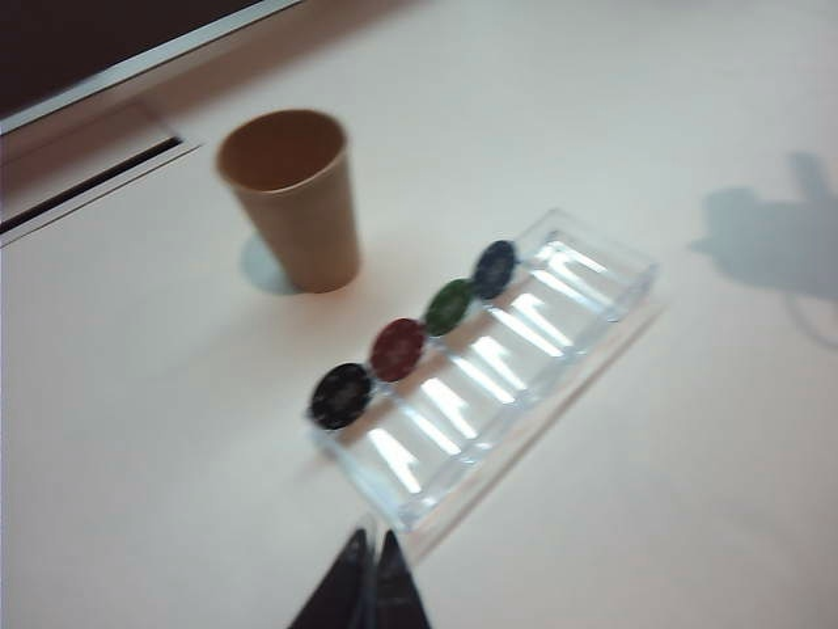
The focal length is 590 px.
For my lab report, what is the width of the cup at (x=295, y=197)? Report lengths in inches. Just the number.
2.4
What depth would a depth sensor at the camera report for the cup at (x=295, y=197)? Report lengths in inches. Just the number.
12.2
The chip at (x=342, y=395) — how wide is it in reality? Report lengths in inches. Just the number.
1.5
